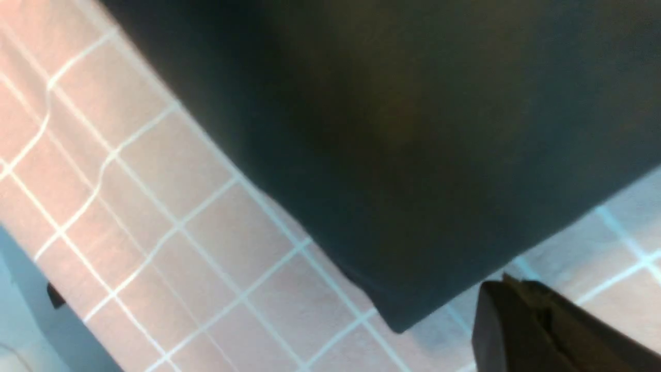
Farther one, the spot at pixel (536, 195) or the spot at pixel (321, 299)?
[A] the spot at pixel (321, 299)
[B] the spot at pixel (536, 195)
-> [A]
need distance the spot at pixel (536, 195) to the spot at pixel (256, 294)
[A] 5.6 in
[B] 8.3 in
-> [A]
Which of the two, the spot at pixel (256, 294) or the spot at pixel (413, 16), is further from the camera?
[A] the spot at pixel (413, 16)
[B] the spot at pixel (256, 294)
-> [B]
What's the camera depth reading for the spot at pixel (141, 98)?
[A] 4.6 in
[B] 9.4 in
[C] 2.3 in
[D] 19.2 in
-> [B]
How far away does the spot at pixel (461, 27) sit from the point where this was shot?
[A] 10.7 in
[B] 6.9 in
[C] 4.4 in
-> [B]
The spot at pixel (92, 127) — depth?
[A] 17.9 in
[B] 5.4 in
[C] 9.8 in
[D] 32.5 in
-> [C]
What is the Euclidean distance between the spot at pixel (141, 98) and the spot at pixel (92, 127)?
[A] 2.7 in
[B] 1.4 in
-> [B]
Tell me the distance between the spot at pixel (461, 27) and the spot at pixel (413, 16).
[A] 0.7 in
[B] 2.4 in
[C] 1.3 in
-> [A]
